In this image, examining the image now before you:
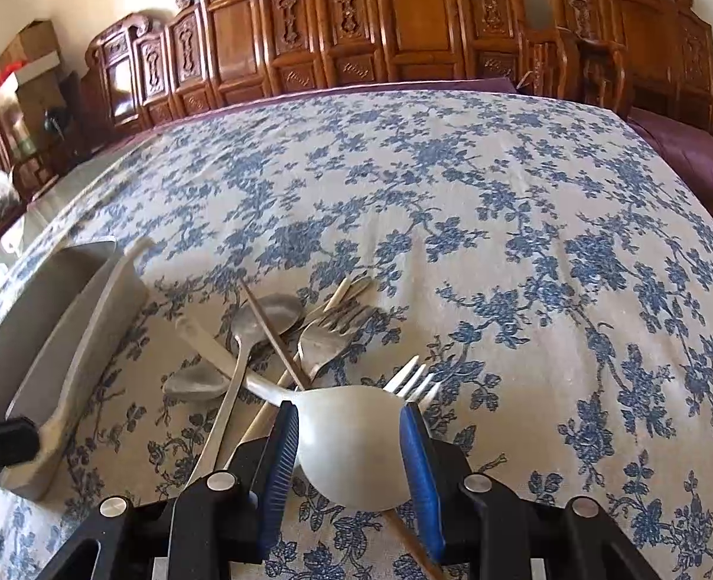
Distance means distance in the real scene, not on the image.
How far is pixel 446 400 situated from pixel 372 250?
127 millimetres

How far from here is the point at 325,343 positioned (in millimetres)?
185

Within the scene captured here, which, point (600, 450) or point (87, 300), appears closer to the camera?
point (600, 450)

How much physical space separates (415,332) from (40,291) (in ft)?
1.095

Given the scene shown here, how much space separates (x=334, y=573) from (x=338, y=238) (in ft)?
0.735

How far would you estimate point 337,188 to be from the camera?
33.7 centimetres

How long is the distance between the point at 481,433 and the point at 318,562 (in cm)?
9.5

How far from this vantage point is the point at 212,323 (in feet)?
0.762

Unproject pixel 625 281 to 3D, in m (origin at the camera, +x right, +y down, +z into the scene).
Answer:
(0.189, -0.011, 0.205)

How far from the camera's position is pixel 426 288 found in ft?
0.741

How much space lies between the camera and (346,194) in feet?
1.069

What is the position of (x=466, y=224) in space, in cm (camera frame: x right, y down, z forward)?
(8.5, -5.1, 26.9)

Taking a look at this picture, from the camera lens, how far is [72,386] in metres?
0.185

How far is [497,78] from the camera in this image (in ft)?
3.240

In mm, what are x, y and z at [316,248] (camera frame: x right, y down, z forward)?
(-30, -32, 273)

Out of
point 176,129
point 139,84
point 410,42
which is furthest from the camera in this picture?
point 139,84

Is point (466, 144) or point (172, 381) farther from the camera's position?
point (466, 144)

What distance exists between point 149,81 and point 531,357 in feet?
6.056

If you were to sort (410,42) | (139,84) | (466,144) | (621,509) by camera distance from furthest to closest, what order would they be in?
(139,84) > (410,42) > (466,144) > (621,509)

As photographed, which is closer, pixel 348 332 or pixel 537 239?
pixel 348 332

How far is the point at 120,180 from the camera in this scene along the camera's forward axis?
0.537m

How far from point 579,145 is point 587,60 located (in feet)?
1.661

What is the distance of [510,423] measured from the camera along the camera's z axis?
0.506 ft
